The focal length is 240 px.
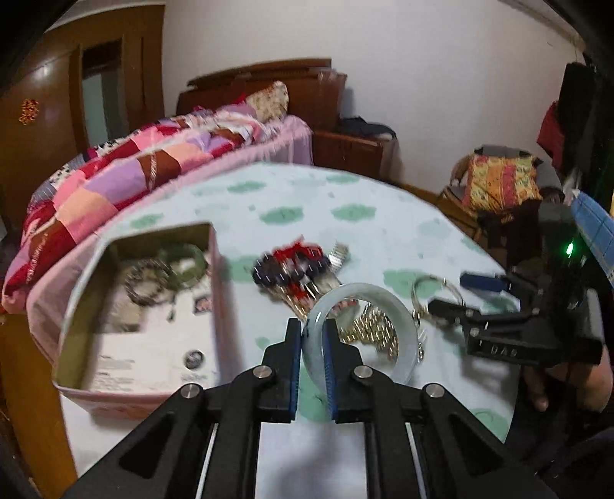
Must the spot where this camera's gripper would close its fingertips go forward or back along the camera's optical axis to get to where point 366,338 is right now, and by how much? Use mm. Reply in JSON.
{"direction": "forward", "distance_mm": 62}

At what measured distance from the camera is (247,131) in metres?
1.17

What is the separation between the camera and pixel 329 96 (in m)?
1.40

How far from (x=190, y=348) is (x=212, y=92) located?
255.3 centimetres

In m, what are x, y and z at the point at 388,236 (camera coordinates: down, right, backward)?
(-0.038, 0.106, -0.305)

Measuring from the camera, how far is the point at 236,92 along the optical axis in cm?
165.2

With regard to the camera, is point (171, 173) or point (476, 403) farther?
point (171, 173)

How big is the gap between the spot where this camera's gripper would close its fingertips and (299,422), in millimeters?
75

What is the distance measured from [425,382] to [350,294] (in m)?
0.11

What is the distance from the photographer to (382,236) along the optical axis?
30.5 cm

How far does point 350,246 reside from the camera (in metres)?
0.29

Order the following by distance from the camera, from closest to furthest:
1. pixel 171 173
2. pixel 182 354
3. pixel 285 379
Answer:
1. pixel 285 379
2. pixel 182 354
3. pixel 171 173

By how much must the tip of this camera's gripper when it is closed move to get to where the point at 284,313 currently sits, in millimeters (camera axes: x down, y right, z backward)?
(9, -22, -83)

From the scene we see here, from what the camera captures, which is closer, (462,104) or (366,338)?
(366,338)

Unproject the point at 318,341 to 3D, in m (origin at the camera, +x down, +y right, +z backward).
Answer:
(0.039, 0.005, -0.115)

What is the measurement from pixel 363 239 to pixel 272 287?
0.14 m

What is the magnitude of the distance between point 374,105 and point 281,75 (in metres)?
0.80

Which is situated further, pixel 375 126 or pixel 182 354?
pixel 375 126

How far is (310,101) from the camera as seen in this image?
4.780 ft

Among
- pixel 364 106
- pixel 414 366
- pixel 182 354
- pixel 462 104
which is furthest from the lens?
pixel 364 106

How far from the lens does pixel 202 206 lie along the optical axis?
354mm

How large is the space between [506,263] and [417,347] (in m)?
0.98

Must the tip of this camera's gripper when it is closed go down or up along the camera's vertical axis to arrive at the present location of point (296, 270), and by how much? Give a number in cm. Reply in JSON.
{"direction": "up", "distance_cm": 3.0}

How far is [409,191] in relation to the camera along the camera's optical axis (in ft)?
5.83

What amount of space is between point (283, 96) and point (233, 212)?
5.385 feet

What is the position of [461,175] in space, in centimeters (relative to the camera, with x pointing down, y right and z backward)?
(-47.3, 80.0, -99.6)

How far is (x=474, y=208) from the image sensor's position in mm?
833
